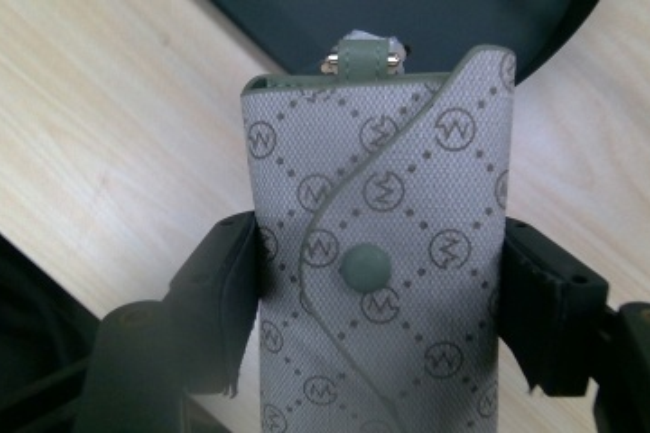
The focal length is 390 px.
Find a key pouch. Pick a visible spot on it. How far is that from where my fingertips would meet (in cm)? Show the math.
Where the fingertips would meet: at (364, 239), depth ≈ 11.2 cm
Key pouch: at (376, 262), depth ≈ 7.9 cm
Ahead = object depth - fingertip depth = 7.9 - 11.2 = -3.3 cm
Right of the fingertips ≈ 0.0 cm
Down from the fingertips ≈ 0.3 cm
Distance = √(ahead² + right² + down²) = √((-3.3)² + 0.0² + 0.3²) = 3.3 cm
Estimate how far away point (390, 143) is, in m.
0.076
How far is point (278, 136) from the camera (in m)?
0.081
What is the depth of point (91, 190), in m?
0.215
